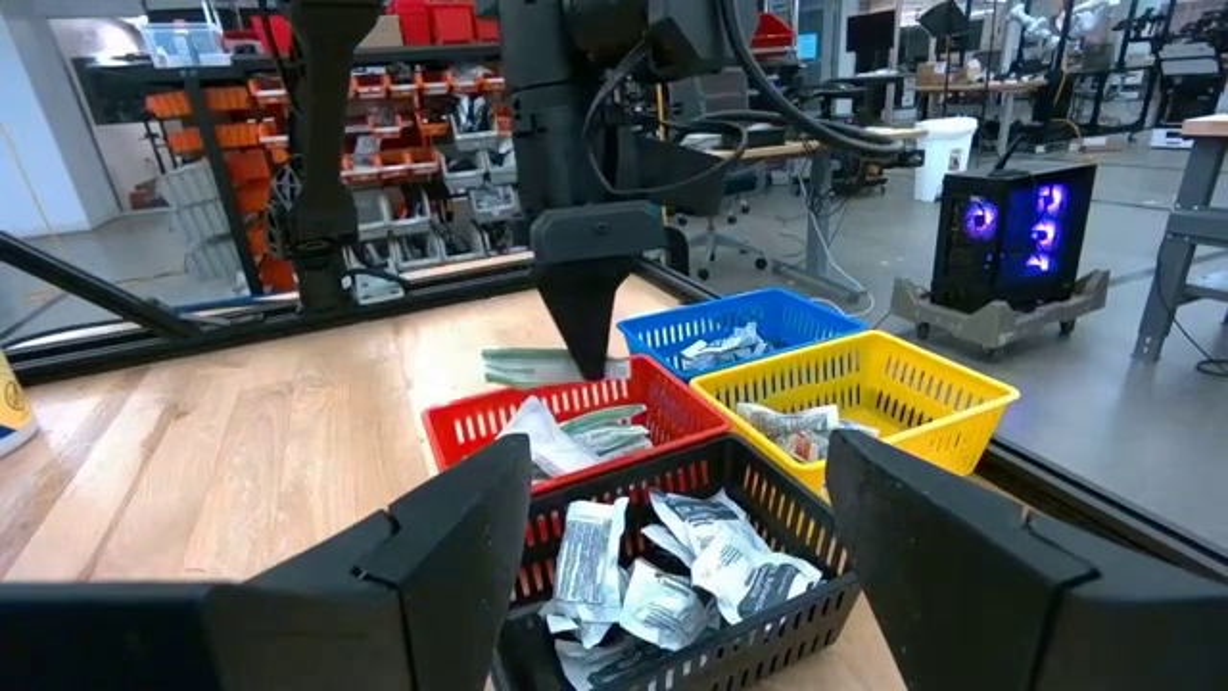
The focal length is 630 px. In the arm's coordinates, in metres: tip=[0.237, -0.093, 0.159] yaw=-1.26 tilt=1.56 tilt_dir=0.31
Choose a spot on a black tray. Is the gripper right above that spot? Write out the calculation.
Black tray: pixel (753, 649)
Spot straight below the gripper: below the picture
Error right in the picture ≈ 0.031 m
Error up in the picture ≈ 0.086 m
Picture right, in the arm's axes = (cos(yaw), sin(yaw)) = (cos(-1.26), sin(-1.26)) = (0.306, -0.952)
Picture up, in the arm's axes = (-sin(yaw), cos(yaw)) = (0.952, 0.306)
Move = error right × picture right + error up × picture up = 0.031 × (0.306, -0.952) + 0.086 × (0.952, 0.306) = (0.091, -0.003) m
New position = tip + move = (0.237, -0.093) + (0.091, -0.003) = (0.328, -0.096) m
Length of the move = √(0.091² + (-0.003)²) = 0.091 m
Lined up (within 0.02 m)? 0.091 ≥ 0.02, so no
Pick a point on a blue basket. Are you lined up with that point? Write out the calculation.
Blue basket: pixel (795, 323)
Spot straight below the gripper: below the picture
Error right in the picture ≈ 0.124 m
Error up in the picture ≈ 0.382 m
Picture right, in the arm's axes = (cos(yaw), sin(yaw)) = (cos(-1.26), sin(-1.26)) = (0.306, -0.952)
Picture up, in the arm's axes = (-sin(yaw), cos(yaw)) = (0.952, 0.306)
Move = error right × picture right + error up × picture up = 0.124 × (0.306, -0.952) + 0.382 × (0.952, 0.306) = (0.402, -0.001) m
New position = tip + move = (0.237, -0.093) + (0.402, -0.001) = (0.639, -0.094) m
Length of the move = √(0.402² + (-0.001)²) = 0.402 m
Lined up (within 0.02 m)? 0.402 ≥ 0.02, so no
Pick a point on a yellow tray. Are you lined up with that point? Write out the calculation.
Yellow tray: pixel (931, 404)
Spot straight below the gripper: below the picture
Error right in the picture ≈ 0.176 m
Error up in the picture ≈ 0.256 m
Picture right, in the arm's axes = (cos(yaw), sin(yaw)) = (cos(-1.26), sin(-1.26)) = (0.306, -0.952)
Picture up, in the arm's axes = (-sin(yaw), cos(yaw)) = (0.952, 0.306)
Move = error right × picture right + error up × picture up = 0.176 × (0.306, -0.952) + 0.256 × (0.952, 0.306) = (0.298, -0.089) m
New position = tip + move = (0.237, -0.093) + (0.298, -0.089) = (0.535, -0.182) m
Length of the move = √(0.298² + (-0.089)²) = 0.311 m
Lined up (within 0.02 m)? 0.311 ≥ 0.02, so no
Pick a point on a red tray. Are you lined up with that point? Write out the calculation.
Red tray: pixel (449, 432)
Spot straight below the gripper: below the picture
Error right in the picture ≈ -0.122 m
Error up in the picture ≈ 0.239 m
Picture right, in the arm's axes = (cos(yaw), sin(yaw)) = (cos(-1.26), sin(-1.26)) = (0.306, -0.952)
Picture up, in the arm's axes = (-sin(yaw), cos(yaw)) = (0.952, 0.306)
Move = error right × picture right + error up × picture up = -0.122 × (0.306, -0.952) + 0.239 × (0.952, 0.306) = (0.190, 0.189) m
New position = tip + move = (0.237, -0.093) + (0.190, 0.189) = (0.427, 0.096) m
Length of the move = √(0.190² + 0.189²) = 0.268 m
Lined up (within 0.02 m)? 0.268 ≥ 0.02, so no
